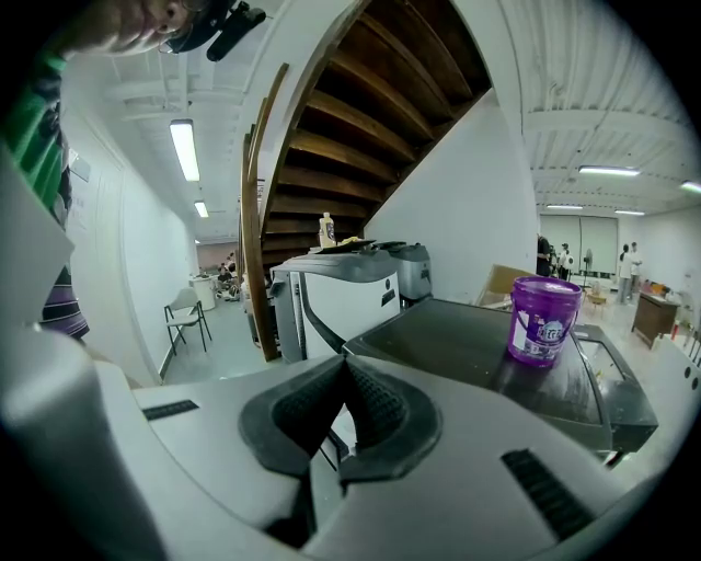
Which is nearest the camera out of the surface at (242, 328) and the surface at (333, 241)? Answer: The surface at (333, 241) is in front.
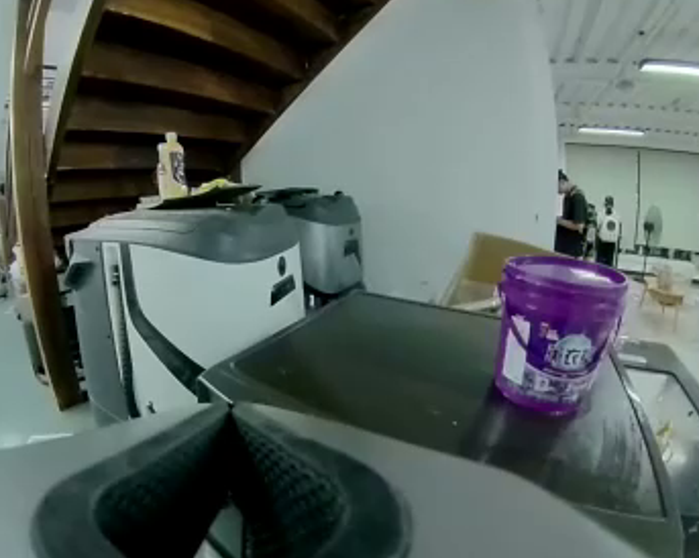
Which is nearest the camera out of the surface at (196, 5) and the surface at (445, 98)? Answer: The surface at (196, 5) is in front.
